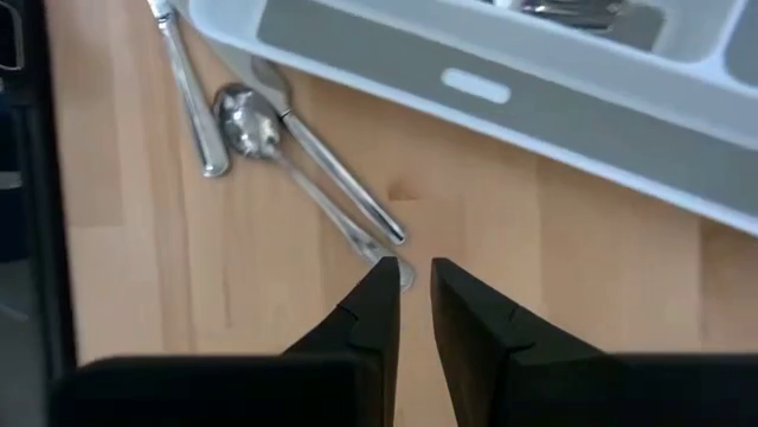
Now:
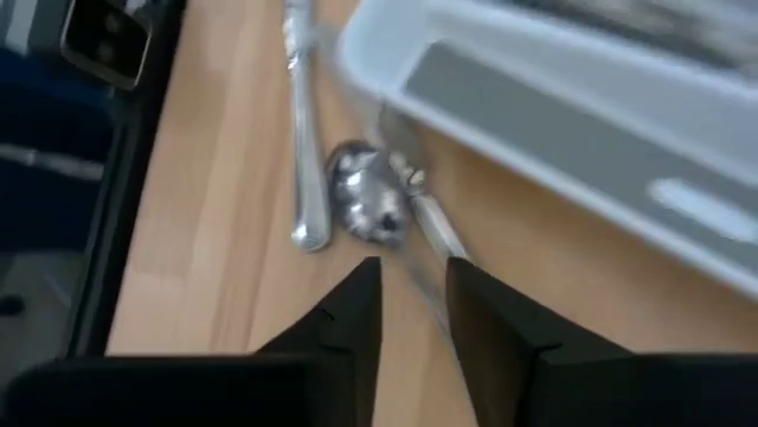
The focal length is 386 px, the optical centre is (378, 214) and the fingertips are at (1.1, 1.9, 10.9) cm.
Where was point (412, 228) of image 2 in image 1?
[288, 141]
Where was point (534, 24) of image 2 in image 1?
out of view
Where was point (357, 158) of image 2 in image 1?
[236, 98]
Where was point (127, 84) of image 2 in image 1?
[12, 71]
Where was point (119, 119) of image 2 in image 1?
[14, 104]
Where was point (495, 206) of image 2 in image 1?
[343, 113]
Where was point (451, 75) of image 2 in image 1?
[290, 16]
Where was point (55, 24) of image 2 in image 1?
out of view
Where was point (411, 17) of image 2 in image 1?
out of view
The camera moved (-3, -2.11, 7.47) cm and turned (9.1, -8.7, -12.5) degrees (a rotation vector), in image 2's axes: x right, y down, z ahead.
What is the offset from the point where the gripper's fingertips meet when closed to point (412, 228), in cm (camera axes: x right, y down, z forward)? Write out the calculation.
Match in image 1: (288, 141)
Lens distortion: small
Corrected for the turn = (288, 141) rotated by (-9.1, 8.7, 12.5) degrees = (360, 193)
Disparity in x = 360 - 412 = -52 px
Pixels from centre = 360 - 378 = -18 px
Depth = (focal length × move right - pixels from centre × move ahead) / disparity = (386 × (-3) - (-18) × 7.47) / (-52) = (-1158 - (-134.46)) / (-52) = -1023.54 / (-52) = 19.7 cm
Right of the camera = (x - centre x) × depth / focal length = (412 - 378) × 19.7 / 386 = 1.7 cm
Down from the camera = (y - centre y) × depth / focal length = (228 - 214) × 19.7 / 386 = 0.7 cm
From the fingertips = (right, down, depth) - fingertips = (1.7, 0.7, 19.7) - (1.1, 1.9, 10.9) = (0.6, -1.2, 8.8) cm
Between the fingers? no
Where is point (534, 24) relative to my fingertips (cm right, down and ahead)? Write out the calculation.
Match in image 1: out of view, so can't triangulate
Estimated depth ≈ 16.3 cm
Right of the camera = (x - centre x) × depth / focal length = (534 - 378) × 16.3 / 386 = 6.6 cm
Down from the camera = (y - centre y) × depth / focal length = (24 - 214) × 16.3 / 386 = -8.0 cm
From the fingertips = (right, down, depth) - fingertips = (6.6, -8.0, 16.3) - (1.1, 1.9, 10.9) = (5.5, -9.9, 5.4) cm
Between the fingers? no
